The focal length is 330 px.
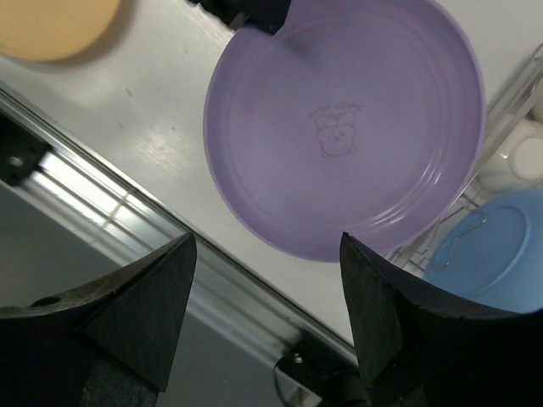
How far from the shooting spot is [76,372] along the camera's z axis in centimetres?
6.5

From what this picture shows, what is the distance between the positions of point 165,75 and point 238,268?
26.0 cm

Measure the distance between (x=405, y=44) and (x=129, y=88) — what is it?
12.44 inches

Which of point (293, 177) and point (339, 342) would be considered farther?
point (339, 342)

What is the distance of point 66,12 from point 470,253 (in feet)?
1.698

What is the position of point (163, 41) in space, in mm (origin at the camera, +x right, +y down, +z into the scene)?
(-135, -188, 388)

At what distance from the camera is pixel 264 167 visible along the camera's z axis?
10.23 inches

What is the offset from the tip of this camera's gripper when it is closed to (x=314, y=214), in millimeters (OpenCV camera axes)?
(34, -9, 120)

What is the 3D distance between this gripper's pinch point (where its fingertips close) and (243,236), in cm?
29.8

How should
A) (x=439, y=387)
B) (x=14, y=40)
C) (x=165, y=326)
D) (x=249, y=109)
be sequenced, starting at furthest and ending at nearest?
(x=14, y=40) → (x=249, y=109) → (x=165, y=326) → (x=439, y=387)

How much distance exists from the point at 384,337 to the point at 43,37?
46.6cm

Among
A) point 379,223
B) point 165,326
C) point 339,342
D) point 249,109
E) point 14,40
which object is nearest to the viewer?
point 165,326

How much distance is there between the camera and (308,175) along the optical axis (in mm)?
264

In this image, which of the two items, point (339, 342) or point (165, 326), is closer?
point (165, 326)

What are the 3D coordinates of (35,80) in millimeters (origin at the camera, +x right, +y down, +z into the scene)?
(-287, -143, 390)

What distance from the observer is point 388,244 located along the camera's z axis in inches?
10.46

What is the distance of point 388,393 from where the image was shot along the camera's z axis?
8.4 centimetres

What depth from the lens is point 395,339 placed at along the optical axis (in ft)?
0.253

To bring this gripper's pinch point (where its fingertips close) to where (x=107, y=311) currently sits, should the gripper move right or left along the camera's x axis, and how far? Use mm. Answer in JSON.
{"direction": "left", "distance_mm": 33}

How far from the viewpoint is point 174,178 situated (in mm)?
422

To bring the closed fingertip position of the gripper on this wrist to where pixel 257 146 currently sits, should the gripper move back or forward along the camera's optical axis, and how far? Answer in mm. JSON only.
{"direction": "forward", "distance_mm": 106}

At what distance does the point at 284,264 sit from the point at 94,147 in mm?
284

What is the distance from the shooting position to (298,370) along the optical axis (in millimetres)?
484

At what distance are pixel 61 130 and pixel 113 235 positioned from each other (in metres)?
0.143

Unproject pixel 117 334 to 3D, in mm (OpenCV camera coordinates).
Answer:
(-39, 32, 80)

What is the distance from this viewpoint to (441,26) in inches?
8.49

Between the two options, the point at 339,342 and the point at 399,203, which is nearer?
the point at 399,203
